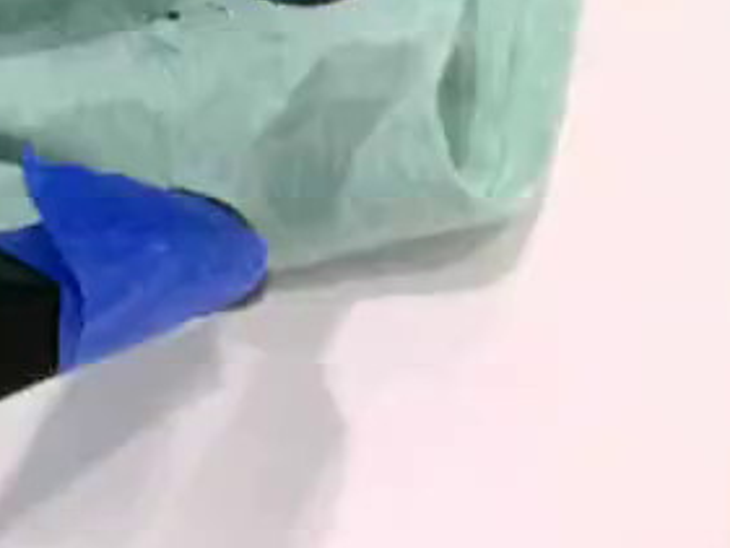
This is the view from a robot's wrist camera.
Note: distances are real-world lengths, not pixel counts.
line length point (x=591, y=79) to point (x=58, y=486) ... 9 centimeters.
depth reading for point (x=523, y=79) ... 13 centimeters.
depth at point (x=58, y=486) ... 14 centimeters.
